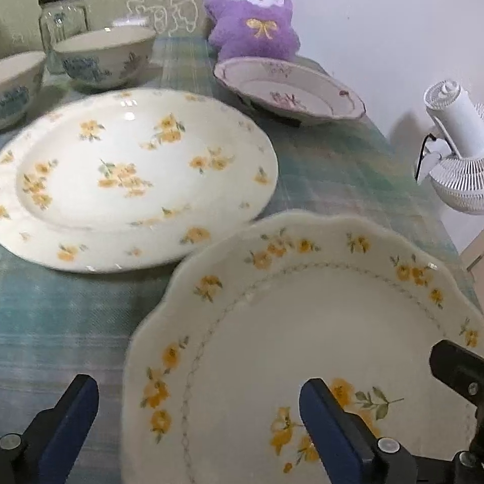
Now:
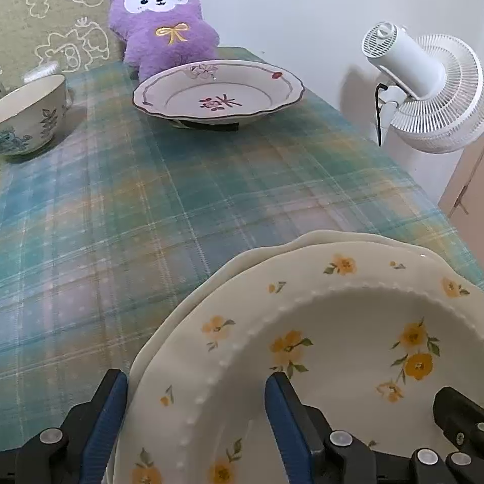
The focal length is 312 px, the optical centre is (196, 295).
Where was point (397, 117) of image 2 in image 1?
[436, 168]
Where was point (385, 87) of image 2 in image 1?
[433, 138]
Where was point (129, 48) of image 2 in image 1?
[217, 28]
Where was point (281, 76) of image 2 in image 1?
[347, 94]
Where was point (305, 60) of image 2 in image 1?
[368, 92]
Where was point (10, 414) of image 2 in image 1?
[25, 301]
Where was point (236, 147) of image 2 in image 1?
[294, 140]
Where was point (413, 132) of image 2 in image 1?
[448, 187]
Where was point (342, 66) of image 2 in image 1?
[400, 108]
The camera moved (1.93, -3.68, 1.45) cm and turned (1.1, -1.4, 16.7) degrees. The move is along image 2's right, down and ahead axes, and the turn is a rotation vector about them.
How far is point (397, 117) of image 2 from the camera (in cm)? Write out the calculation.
In image 1: (436, 168)
Lens distortion: too large to triangulate
Estimated depth: about 45.1 cm
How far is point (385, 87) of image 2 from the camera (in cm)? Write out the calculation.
In image 1: (433, 138)
Lens distortion: too large to triangulate
Estimated depth: about 40.2 cm
